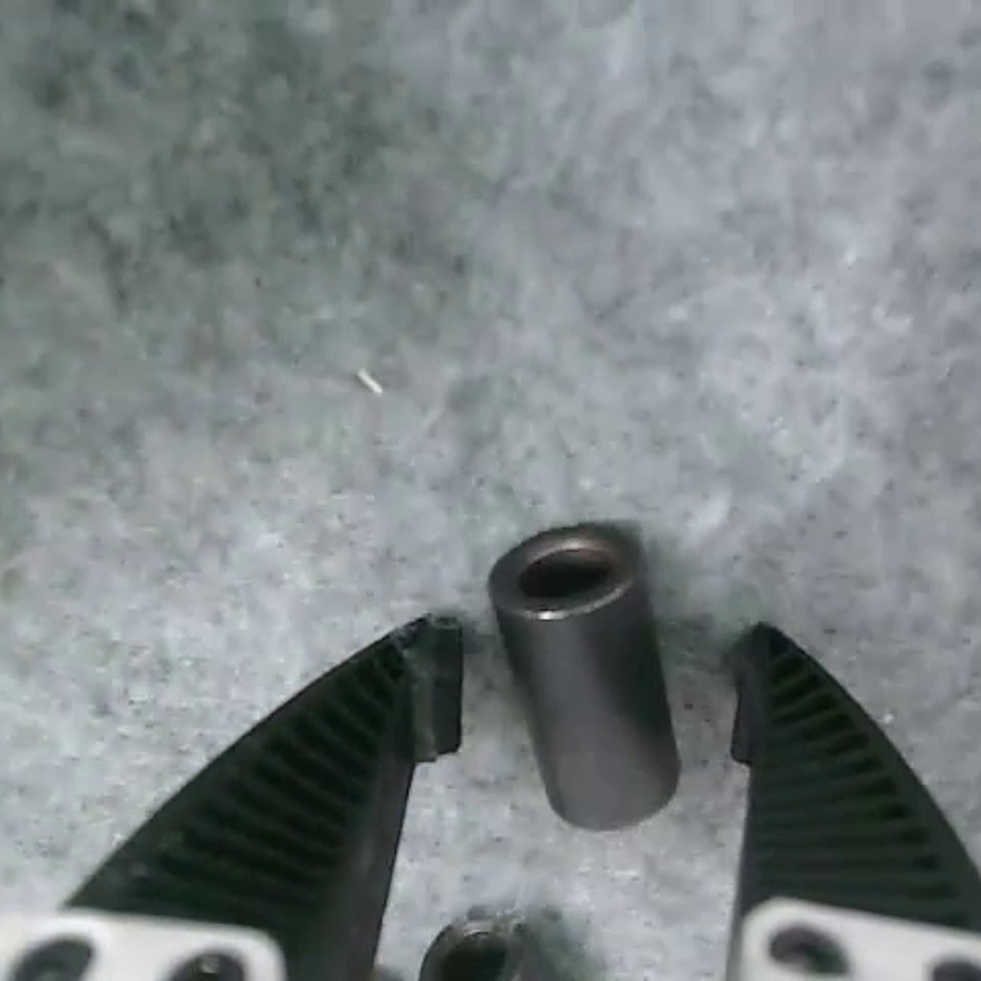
Work out how long the dark metal sleeve at (585, 697) is. I need it in millimetres. Return JSON. Answer: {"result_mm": 38}
Please tell me the depth of the dark metal sleeve at (585, 697) as seen from the camera. I need it in millimetres. Return JSON. Answer: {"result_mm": 106}
How wide is the dark metal sleeve at (585, 697) where the fingers would close on it in millimetres? Return JSON. Answer: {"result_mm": 18}
